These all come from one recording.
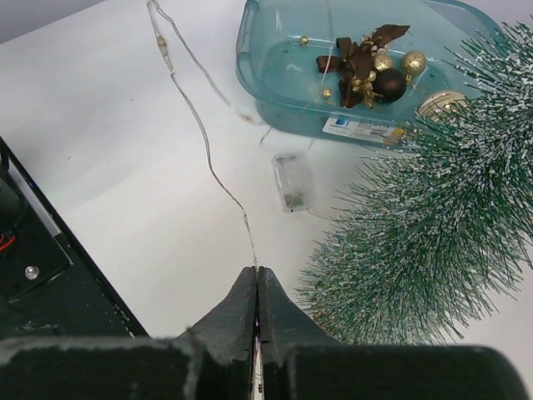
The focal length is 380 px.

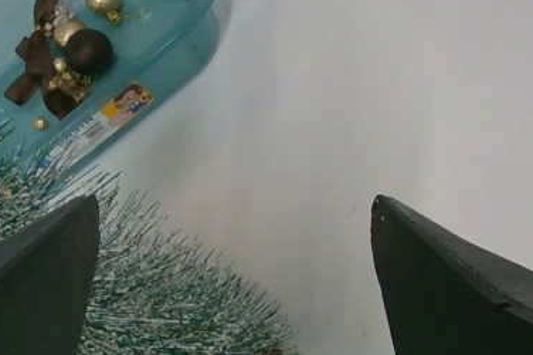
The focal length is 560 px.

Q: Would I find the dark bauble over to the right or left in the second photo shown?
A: left
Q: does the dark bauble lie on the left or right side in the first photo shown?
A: right
